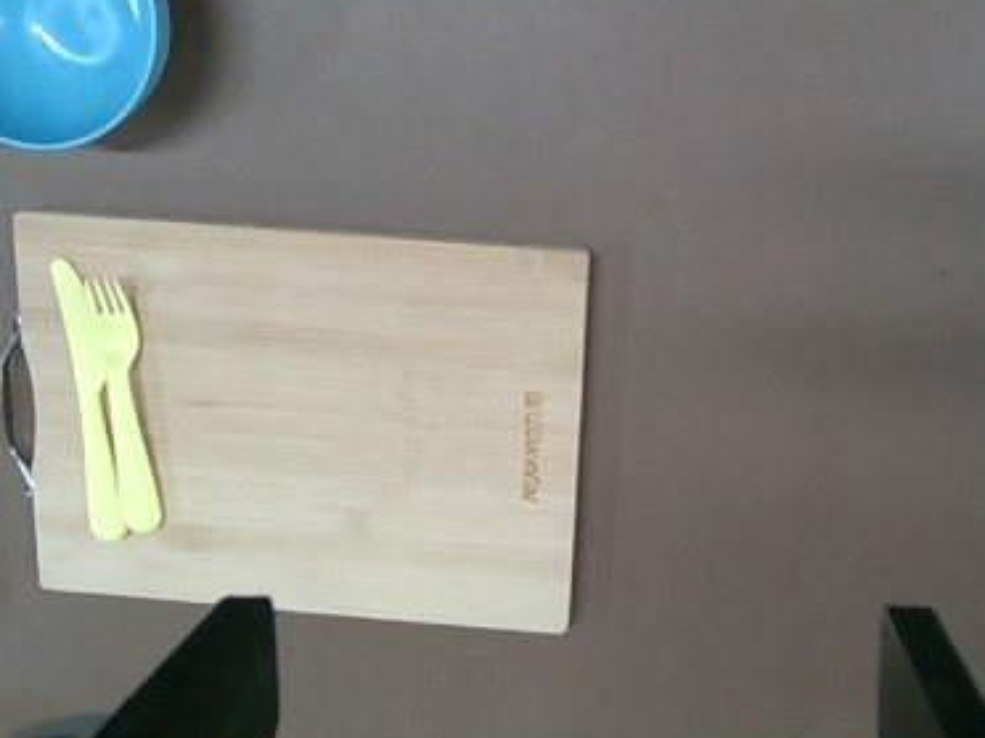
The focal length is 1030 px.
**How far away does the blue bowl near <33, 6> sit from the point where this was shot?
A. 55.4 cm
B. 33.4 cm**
A. 55.4 cm

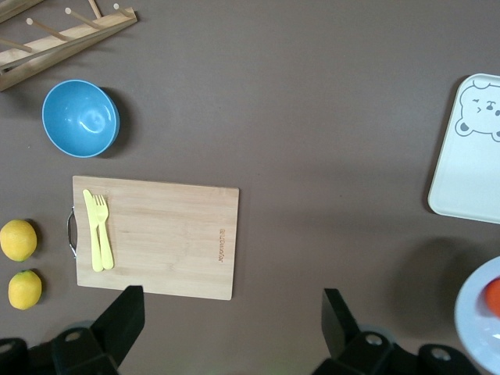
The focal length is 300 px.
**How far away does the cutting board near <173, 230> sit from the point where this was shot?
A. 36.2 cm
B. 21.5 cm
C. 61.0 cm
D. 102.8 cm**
C. 61.0 cm

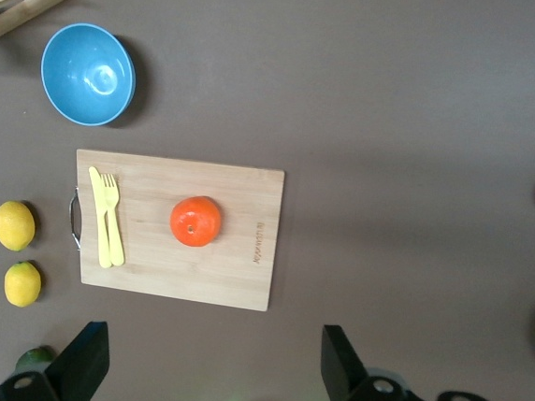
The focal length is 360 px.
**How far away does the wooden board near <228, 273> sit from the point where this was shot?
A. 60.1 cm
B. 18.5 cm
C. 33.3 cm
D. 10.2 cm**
A. 60.1 cm

